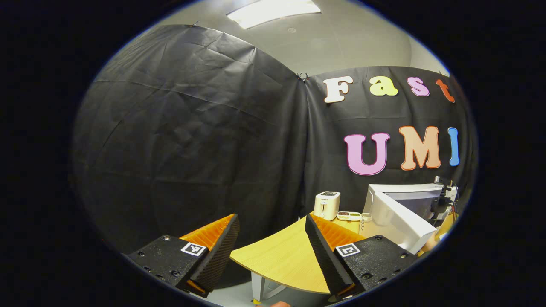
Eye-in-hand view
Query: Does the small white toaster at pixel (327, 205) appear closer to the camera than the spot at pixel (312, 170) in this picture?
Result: Yes.
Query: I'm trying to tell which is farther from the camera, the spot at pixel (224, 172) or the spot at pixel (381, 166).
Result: The spot at pixel (381, 166).
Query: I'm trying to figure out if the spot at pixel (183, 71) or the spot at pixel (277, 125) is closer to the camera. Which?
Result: The spot at pixel (183, 71).
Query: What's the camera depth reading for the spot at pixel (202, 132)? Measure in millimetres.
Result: 446 mm.
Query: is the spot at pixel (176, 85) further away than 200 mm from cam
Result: Yes.
